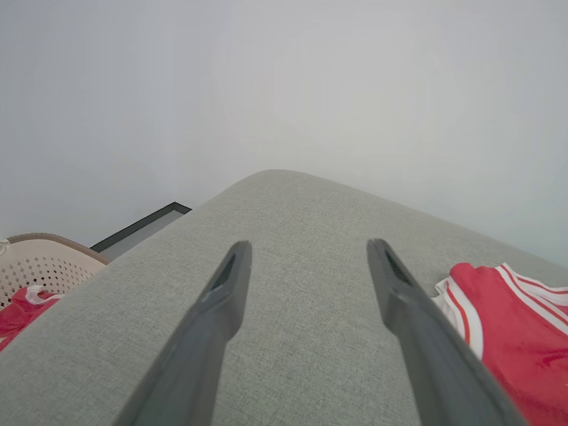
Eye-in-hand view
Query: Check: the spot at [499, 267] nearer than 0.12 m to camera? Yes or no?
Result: no
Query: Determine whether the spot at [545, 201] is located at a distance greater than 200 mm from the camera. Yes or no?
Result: yes
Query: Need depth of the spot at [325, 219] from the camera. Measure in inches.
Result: 15.4 in
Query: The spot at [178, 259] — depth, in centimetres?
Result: 30.3 cm
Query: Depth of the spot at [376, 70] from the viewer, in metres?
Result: 0.531 m
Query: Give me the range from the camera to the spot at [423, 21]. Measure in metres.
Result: 0.468 m
